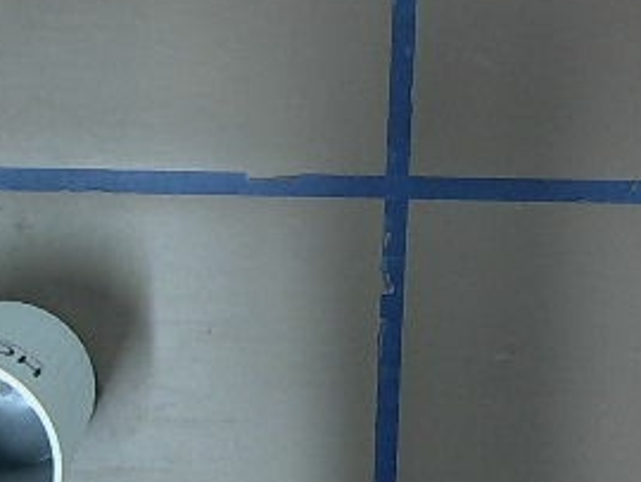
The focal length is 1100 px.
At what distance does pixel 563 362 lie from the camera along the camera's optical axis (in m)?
0.486

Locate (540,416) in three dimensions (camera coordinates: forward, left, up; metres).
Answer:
(0.489, -0.097, -0.077)

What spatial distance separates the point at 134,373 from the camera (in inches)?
18.85

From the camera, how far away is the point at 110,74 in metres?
0.457

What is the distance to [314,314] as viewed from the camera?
47.8 centimetres

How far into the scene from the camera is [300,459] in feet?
1.601

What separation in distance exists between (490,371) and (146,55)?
0.201 meters

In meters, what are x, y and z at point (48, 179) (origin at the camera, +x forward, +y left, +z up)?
(0.463, 0.115, 0.026)

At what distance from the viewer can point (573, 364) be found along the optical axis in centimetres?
48.6

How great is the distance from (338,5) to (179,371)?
171 millimetres

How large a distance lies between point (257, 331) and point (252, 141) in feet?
0.271

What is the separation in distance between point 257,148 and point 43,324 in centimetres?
11.5

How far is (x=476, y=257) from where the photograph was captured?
477mm

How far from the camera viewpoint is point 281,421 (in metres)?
0.485

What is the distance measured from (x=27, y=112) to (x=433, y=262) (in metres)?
0.184

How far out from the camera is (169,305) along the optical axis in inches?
18.68

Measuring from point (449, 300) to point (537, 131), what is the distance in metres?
0.081

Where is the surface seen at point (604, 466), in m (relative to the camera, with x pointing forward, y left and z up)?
(0.494, -0.126, -0.100)
